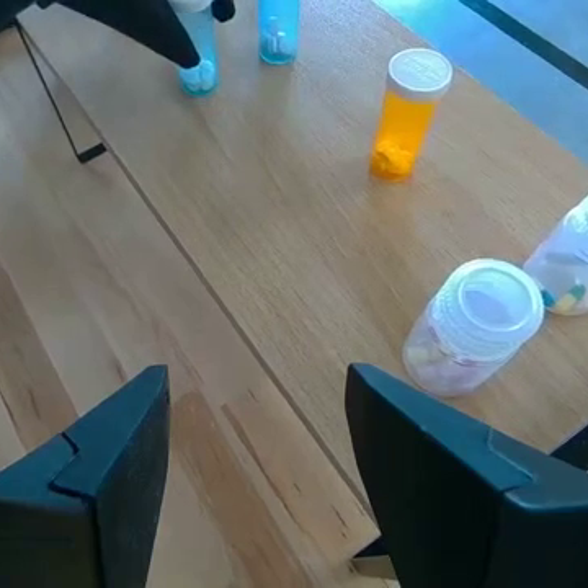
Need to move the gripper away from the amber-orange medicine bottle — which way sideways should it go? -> left
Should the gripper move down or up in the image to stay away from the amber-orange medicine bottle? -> down
